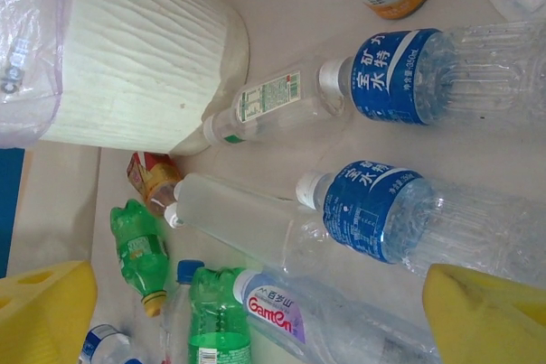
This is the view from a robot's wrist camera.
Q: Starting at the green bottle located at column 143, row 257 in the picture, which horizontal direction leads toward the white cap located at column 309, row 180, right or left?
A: right
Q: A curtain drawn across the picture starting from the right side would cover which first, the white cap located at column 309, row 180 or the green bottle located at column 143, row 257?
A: the white cap
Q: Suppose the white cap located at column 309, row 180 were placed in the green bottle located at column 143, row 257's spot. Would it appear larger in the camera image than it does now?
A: no
